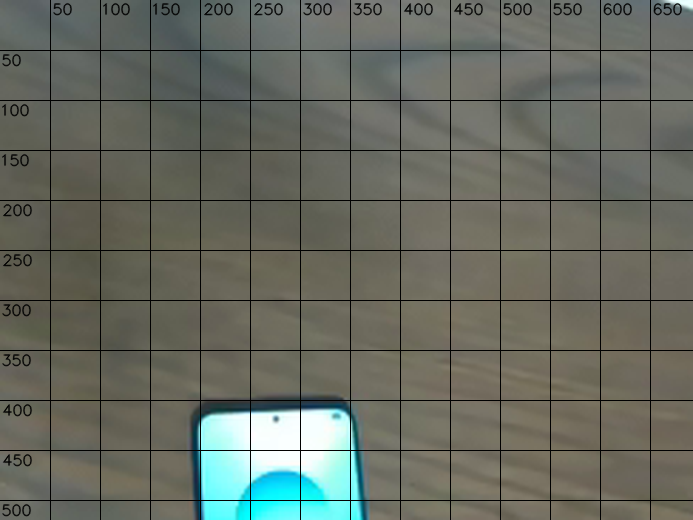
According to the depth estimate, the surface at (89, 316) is 0.41 m from the camera.
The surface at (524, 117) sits 0.53 m from the camera.
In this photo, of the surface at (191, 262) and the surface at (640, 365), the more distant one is the surface at (640, 365).
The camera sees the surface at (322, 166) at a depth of 0.47 m.
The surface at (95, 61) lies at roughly 0.45 m from the camera.
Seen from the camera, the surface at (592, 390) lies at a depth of 0.48 m.
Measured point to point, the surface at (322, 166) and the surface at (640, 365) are 0.20 m apart.
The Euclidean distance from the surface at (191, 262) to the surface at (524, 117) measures 0.22 m.
